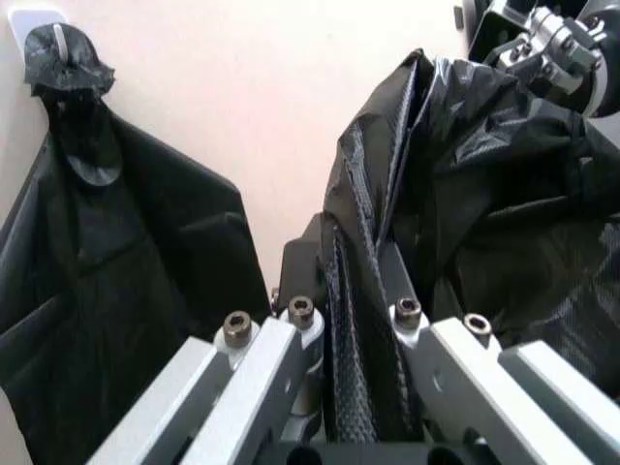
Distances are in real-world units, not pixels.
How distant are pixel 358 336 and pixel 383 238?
1.21 inches

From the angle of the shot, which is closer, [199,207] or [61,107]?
[61,107]

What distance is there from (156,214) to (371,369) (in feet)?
1.174

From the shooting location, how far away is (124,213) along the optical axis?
364 mm

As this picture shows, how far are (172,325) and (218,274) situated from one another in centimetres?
7.6

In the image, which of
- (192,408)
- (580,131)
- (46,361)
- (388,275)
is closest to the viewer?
(192,408)

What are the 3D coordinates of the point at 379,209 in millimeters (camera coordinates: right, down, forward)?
(26, -7, 117)

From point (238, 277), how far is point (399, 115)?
0.329 metres

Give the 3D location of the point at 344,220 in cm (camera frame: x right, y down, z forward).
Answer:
(1.3, -0.4, 11.5)

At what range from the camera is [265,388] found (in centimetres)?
6.7

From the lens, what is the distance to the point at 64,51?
12.49 inches

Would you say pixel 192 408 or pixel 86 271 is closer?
pixel 192 408

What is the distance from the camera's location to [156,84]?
415mm

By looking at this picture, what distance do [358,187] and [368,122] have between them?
2.8cm

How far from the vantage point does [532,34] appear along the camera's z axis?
0.247m

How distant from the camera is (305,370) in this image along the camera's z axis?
9.1 cm

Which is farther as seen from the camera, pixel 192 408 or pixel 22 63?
pixel 22 63

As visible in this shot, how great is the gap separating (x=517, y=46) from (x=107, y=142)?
0.403 metres

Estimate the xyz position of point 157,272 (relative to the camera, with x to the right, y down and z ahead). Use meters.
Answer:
(-0.188, 0.035, 0.391)

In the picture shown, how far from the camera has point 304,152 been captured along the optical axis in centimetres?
63.3

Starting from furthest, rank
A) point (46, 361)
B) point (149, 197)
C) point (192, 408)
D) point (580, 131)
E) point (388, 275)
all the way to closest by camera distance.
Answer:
point (149, 197)
point (46, 361)
point (580, 131)
point (388, 275)
point (192, 408)

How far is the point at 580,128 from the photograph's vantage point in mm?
155

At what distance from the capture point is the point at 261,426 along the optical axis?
0.214ft
